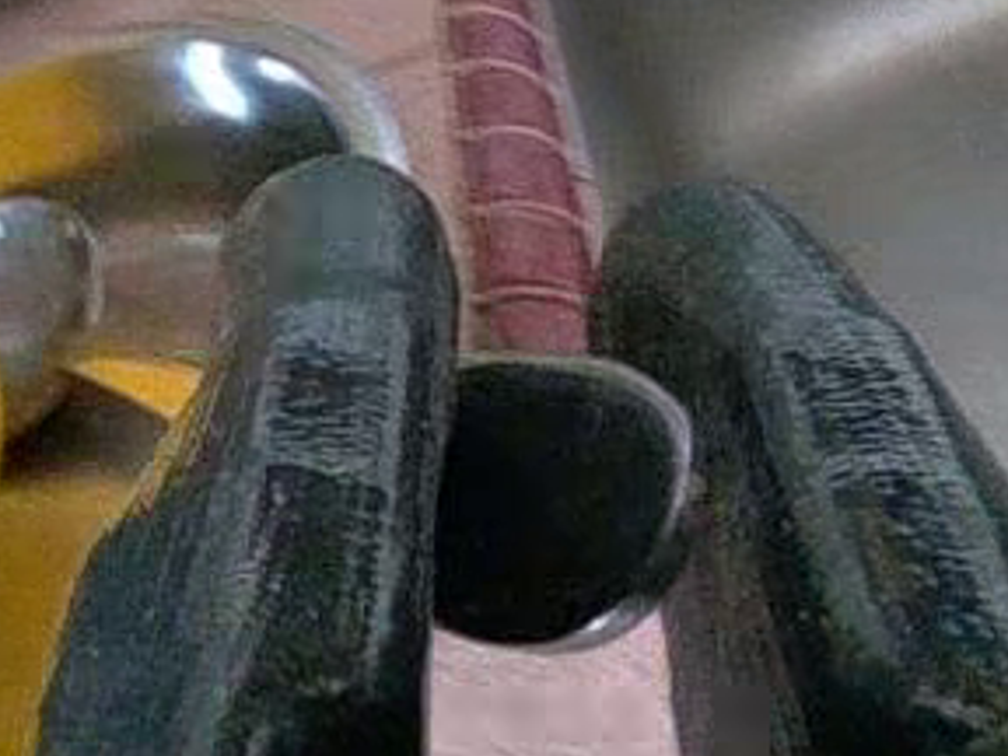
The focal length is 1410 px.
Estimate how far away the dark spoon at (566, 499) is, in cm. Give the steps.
Actual size ~ 1.8 cm
Edge pixels: (561, 650), (572, 357)
Apparent size = sqrt((572 - 561)**2 + (650 - 357)**2) = 293 px
Distance = focal length * actual size / apparent size = 1410 * 1.8 / 293 = 8.7 cm
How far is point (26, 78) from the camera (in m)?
0.212
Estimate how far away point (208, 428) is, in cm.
7.1
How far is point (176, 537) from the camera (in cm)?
6.4
